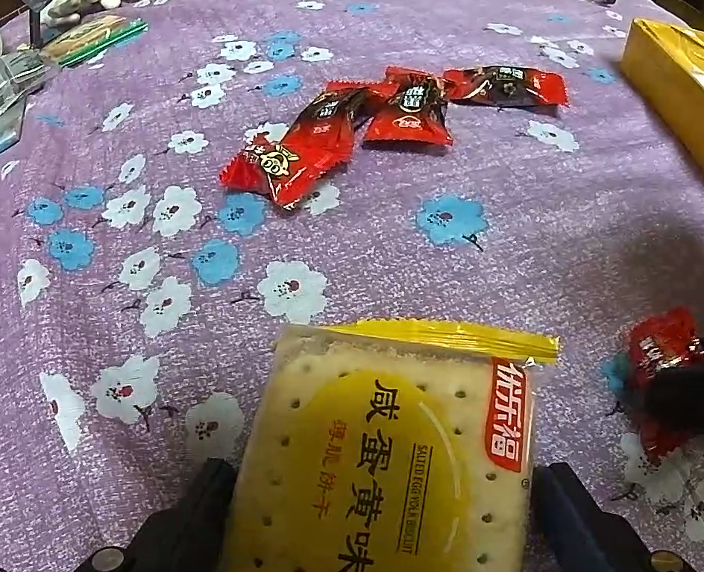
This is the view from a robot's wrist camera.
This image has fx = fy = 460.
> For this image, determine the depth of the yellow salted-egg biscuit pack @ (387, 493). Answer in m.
0.092 metres.
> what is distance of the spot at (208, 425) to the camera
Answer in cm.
12.3 centimetres.
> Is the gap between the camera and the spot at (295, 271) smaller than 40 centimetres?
Yes.
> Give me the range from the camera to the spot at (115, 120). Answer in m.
0.226 metres.
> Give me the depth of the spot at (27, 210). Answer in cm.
15.5 centimetres.
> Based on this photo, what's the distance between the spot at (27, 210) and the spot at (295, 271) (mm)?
120 millimetres.
